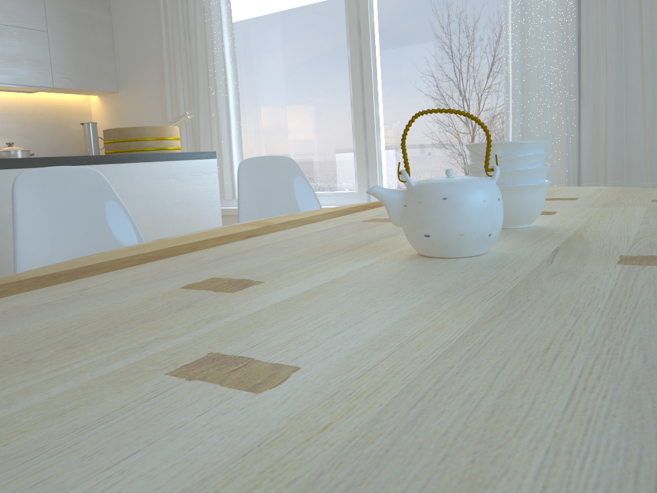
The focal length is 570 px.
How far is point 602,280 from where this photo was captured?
2.03ft

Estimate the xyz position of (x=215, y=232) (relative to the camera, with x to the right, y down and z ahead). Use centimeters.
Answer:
(-25, -3, 129)

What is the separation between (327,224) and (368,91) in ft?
8.44

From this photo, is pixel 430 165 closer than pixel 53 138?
Yes

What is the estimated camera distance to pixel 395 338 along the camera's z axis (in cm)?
47

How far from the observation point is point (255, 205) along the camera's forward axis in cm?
207

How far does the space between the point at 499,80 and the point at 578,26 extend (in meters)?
0.51

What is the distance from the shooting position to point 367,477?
275 mm

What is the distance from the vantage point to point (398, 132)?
3633 mm

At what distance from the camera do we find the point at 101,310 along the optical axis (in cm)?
63

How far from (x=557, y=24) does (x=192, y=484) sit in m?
3.13

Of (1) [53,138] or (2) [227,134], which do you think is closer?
(2) [227,134]

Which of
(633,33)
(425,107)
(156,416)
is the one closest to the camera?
(156,416)

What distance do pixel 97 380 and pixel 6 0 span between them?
14.9 feet

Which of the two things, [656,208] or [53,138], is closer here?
[656,208]

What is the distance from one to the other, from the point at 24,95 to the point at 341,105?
2636 millimetres

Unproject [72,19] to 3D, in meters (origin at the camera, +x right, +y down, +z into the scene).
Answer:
(-2.03, -1.80, 4.41)

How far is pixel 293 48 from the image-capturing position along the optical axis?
394 cm

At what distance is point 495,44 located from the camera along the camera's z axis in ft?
10.6

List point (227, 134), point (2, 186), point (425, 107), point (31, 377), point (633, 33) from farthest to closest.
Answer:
point (227, 134) > point (425, 107) > point (633, 33) > point (2, 186) > point (31, 377)

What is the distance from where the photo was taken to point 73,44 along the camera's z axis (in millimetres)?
4433

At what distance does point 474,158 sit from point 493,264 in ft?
1.21

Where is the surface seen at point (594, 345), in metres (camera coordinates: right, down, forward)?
(0.20, 0.07, 0.43)
